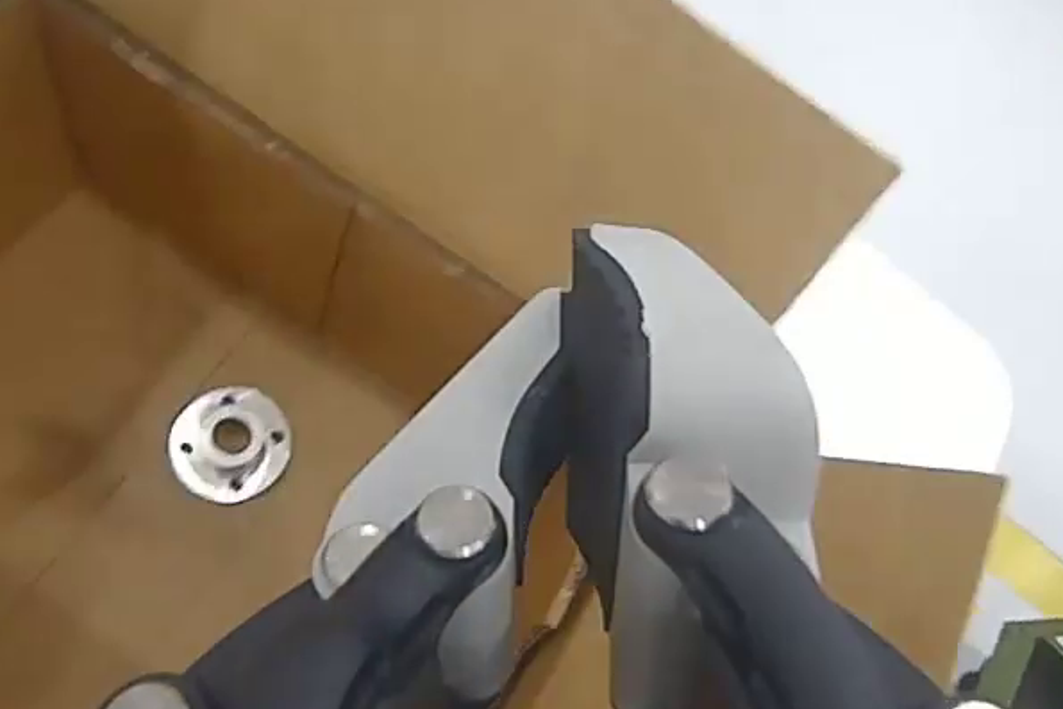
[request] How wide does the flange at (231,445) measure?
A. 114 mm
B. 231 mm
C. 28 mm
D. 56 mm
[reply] D. 56 mm
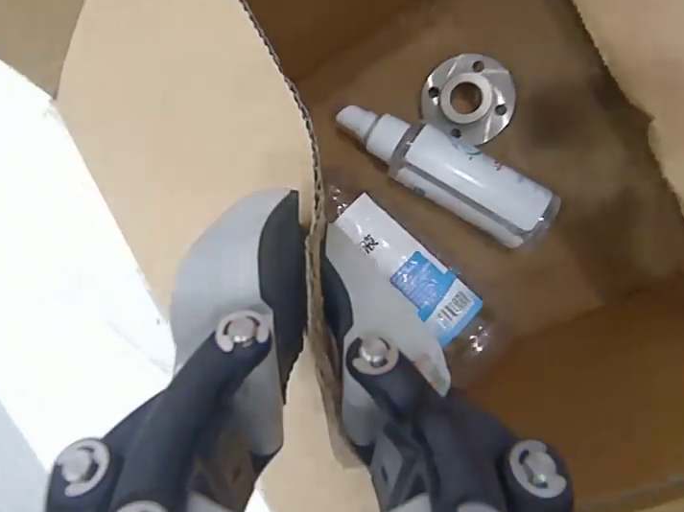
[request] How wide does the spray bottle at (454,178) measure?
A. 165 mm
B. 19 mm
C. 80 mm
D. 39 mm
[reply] D. 39 mm
